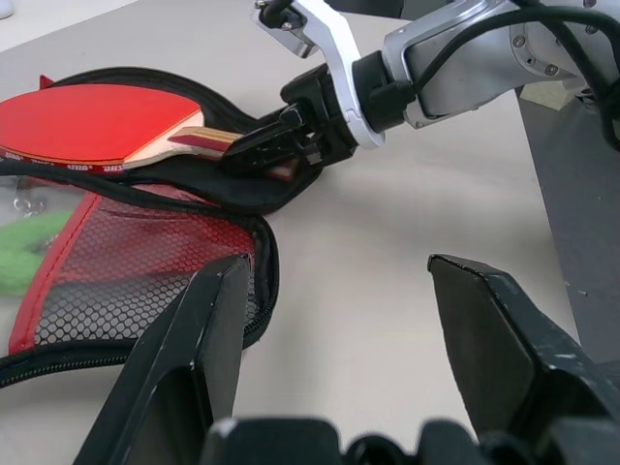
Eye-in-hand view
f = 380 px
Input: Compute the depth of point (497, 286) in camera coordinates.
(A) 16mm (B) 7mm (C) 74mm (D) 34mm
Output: C
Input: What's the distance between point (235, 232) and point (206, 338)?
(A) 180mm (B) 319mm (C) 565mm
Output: A
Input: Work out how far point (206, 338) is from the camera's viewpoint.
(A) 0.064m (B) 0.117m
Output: A
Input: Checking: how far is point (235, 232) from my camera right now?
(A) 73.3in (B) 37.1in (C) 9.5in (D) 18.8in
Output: C
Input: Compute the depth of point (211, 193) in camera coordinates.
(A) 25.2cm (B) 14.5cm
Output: A
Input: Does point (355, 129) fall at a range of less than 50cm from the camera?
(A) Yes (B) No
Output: A
